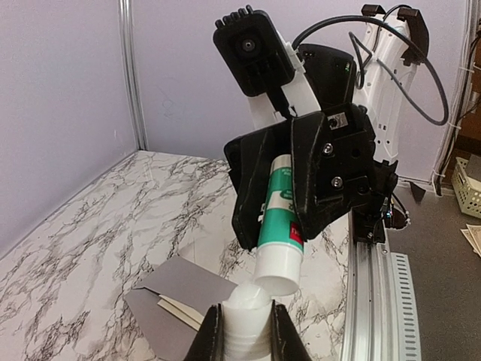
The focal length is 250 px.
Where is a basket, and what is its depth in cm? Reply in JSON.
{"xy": [467, 187], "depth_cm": 50.2}
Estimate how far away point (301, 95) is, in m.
0.17
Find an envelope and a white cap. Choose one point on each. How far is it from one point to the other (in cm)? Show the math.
Envelope: at (179, 280), depth: about 39.4 cm
White cap: at (279, 259), depth: about 9.1 cm
Gap across the image: about 17.8 cm
Depth gap = 39.4 - 9.1 = 30.3 cm
Total distance = sqrt(gap across the image^2 + depth gap^2) = sqrt(17.8^2 + 30.3^2) = 35.1 cm
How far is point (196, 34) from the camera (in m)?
0.65
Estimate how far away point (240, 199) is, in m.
0.11
